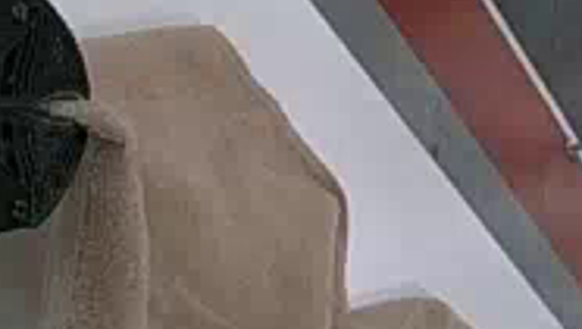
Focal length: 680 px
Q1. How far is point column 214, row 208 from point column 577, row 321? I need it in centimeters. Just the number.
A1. 298.3

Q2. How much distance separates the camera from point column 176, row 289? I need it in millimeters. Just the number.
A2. 372

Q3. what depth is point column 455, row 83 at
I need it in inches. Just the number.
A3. 105.3

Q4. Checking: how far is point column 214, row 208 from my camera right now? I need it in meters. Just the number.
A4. 0.410

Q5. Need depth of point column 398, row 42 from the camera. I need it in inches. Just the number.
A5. 94.4

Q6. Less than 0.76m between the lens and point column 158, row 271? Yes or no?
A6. Yes.

